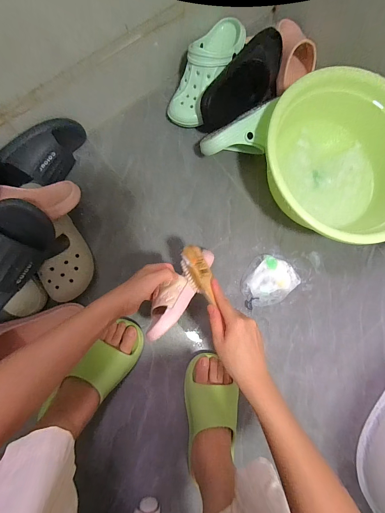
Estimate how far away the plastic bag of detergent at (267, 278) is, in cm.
59.0
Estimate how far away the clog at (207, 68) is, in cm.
58.5
